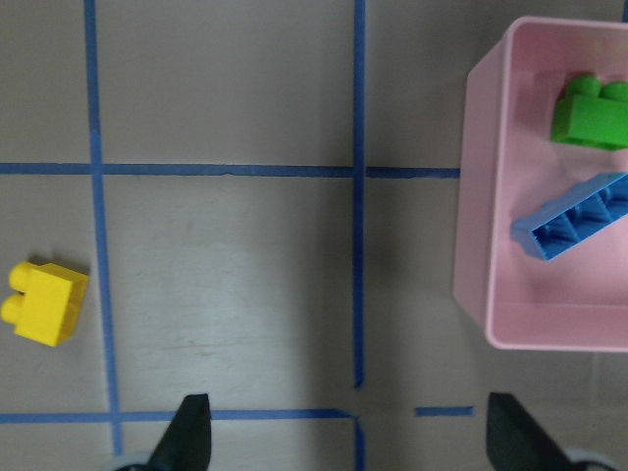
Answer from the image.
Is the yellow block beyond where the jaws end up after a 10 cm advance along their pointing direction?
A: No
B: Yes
B: Yes
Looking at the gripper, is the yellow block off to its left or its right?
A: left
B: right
A: left
